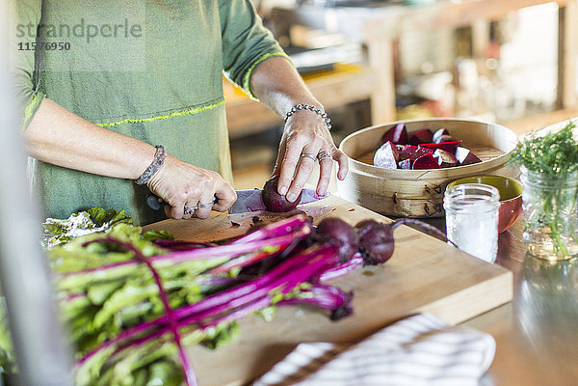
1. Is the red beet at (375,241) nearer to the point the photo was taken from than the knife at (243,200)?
yes
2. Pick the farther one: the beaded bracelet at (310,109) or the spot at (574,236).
the beaded bracelet at (310,109)
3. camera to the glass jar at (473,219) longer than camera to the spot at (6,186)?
yes
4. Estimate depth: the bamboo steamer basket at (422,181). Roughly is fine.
Roughly 132 centimetres.
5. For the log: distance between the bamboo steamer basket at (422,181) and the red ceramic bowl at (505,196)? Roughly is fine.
~11 centimetres
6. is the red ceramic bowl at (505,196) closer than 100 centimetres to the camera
no
